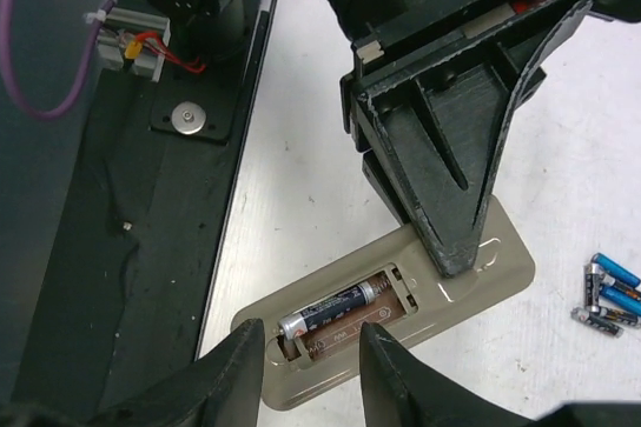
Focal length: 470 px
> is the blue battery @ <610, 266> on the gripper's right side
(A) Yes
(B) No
A
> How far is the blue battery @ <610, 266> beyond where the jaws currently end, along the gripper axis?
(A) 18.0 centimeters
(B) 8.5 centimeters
A
